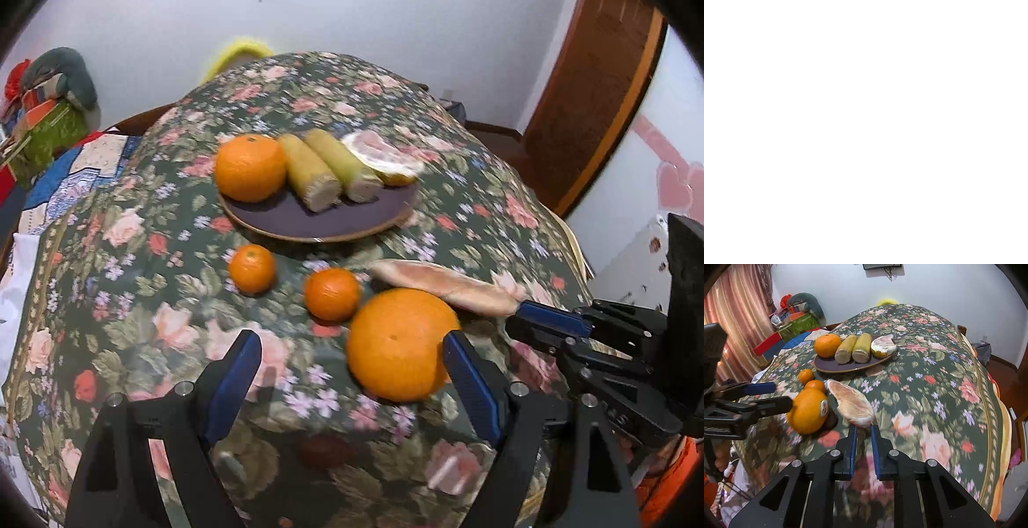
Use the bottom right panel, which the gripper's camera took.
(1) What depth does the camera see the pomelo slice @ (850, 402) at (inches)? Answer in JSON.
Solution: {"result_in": 5.5}
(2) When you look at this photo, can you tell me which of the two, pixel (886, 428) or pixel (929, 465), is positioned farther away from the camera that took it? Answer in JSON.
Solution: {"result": "pixel (886, 428)"}
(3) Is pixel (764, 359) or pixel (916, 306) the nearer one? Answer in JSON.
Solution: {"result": "pixel (916, 306)"}
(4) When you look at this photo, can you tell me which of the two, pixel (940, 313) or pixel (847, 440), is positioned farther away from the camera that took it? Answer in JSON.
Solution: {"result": "pixel (940, 313)"}
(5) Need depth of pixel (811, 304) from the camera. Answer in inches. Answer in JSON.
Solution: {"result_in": 46.7}
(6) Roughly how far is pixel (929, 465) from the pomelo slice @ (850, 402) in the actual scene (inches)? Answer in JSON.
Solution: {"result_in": 4.0}
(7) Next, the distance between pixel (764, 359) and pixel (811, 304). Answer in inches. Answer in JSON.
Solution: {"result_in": 38.3}
